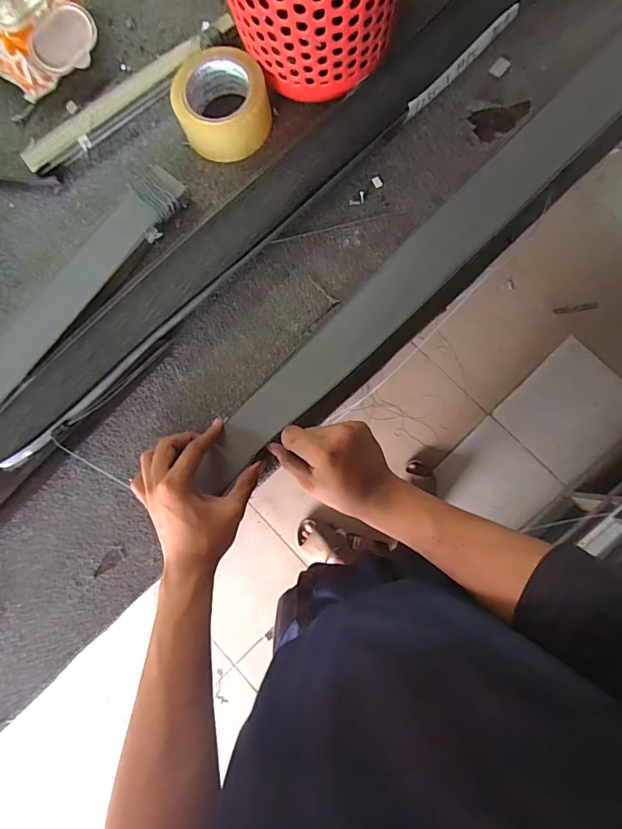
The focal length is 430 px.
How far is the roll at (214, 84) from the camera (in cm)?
51.9
